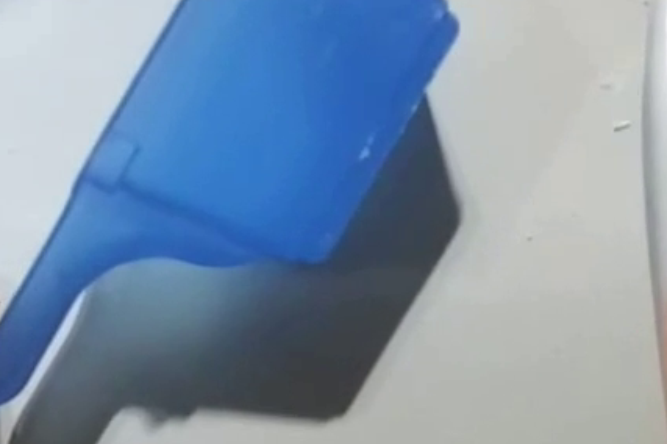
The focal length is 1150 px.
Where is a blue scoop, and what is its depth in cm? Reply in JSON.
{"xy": [277, 91], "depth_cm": 21.2}
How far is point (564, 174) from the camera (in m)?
0.271
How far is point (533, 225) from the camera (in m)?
0.271
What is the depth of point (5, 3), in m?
0.255
